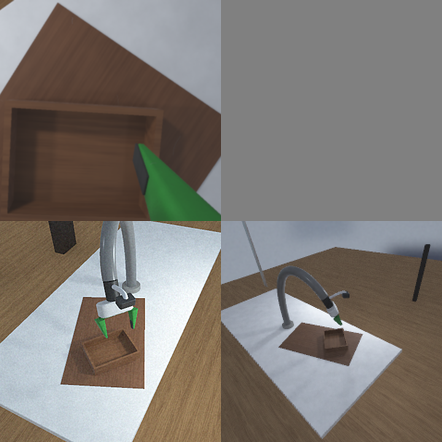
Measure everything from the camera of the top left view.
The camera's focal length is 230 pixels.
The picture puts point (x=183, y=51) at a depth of 32 centimetres.
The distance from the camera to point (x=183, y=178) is 34 centimetres.
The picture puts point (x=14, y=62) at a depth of 28 centimetres.
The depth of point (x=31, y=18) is 28 centimetres.
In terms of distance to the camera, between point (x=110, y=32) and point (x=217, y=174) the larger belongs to point (x=217, y=174).
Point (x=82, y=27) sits 29 centimetres from the camera.
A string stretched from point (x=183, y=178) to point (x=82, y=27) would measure 25 centimetres.
